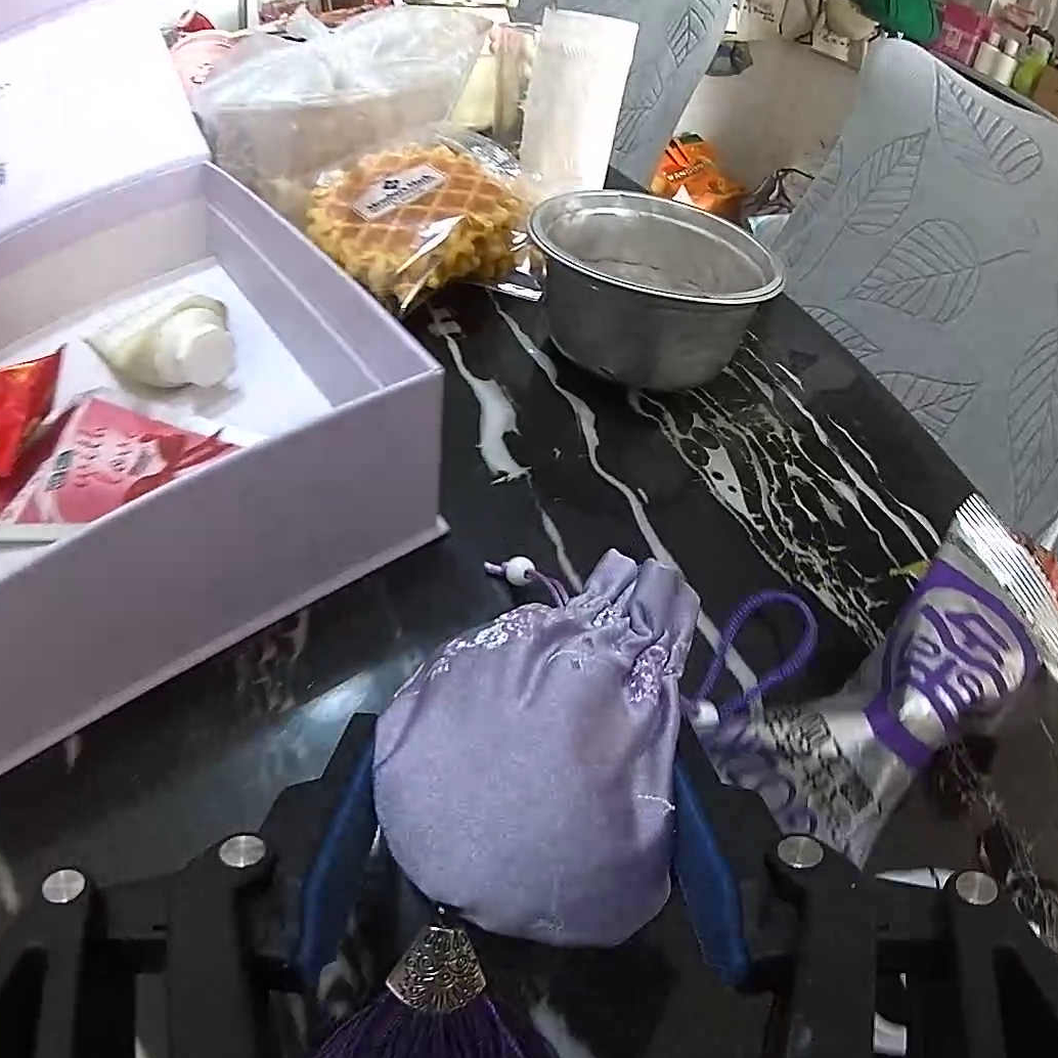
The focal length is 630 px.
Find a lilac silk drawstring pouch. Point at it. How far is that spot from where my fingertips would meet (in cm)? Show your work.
Where the fingertips would meet: at (511, 730), depth ≈ 13.1 cm
Lilac silk drawstring pouch: at (525, 753), depth ≈ 9.6 cm
Ahead = object depth − fingertip depth = 9.6 − 13.1 = -3.5 cm
Right of the fingertips ≈ 0.2 cm
Down from the fingertips ≈ -0.5 cm
Total distance = √(ahead² + right² + down²) = √((-3.5)² + 0.2² + (-0.5)²) = 3.5 cm
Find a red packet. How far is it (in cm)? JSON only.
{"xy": [104, 453], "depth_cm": 16.8}
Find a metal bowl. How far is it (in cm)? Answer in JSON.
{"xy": [690, 277], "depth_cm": 23.8}
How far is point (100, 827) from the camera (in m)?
0.119
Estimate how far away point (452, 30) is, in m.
0.239
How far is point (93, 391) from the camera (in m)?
0.190
